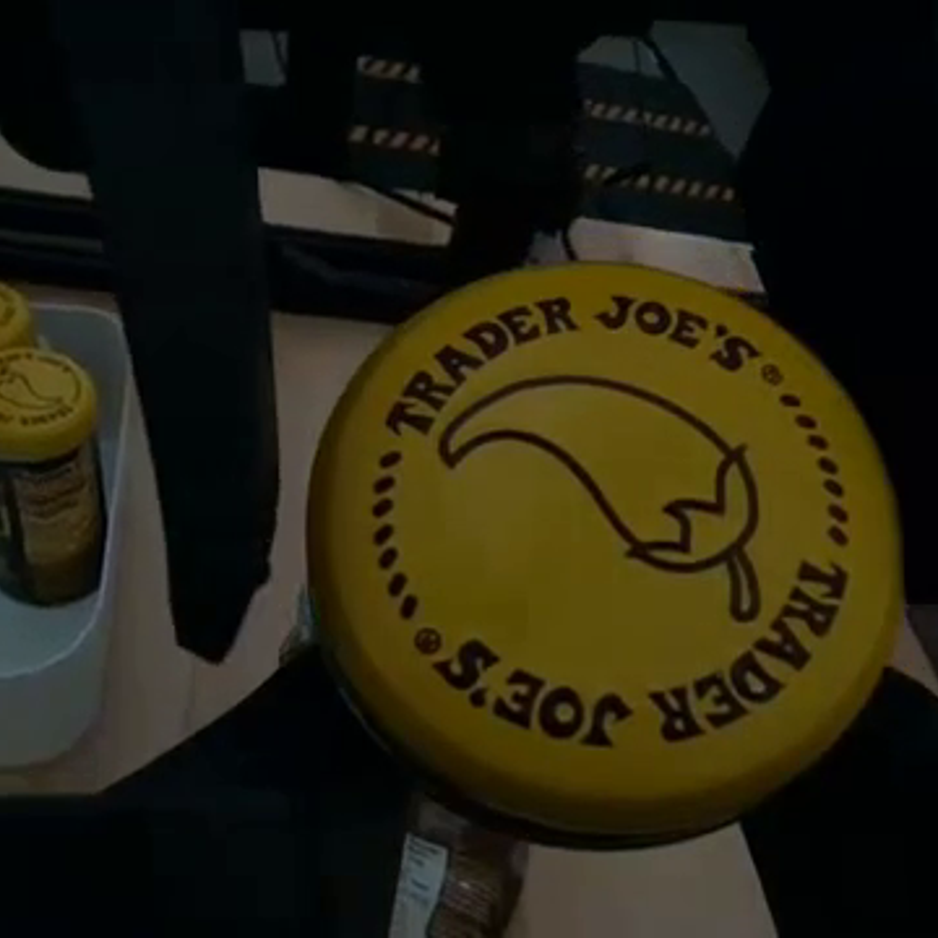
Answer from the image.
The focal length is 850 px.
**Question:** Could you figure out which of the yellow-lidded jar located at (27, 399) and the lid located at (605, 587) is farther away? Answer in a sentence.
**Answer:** Comparing how far the yellow-lidded jar located at (27, 399) and the lid located at (605, 587) are from the camera, the farther is the yellow-lidded jar.

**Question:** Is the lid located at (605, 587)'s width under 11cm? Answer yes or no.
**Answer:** yes

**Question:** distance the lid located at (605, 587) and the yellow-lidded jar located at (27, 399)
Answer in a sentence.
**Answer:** The Euclidean distance from the lid located at (605, 587) to the yellow-lidded jar located at (27, 399) measures 30.5cm.

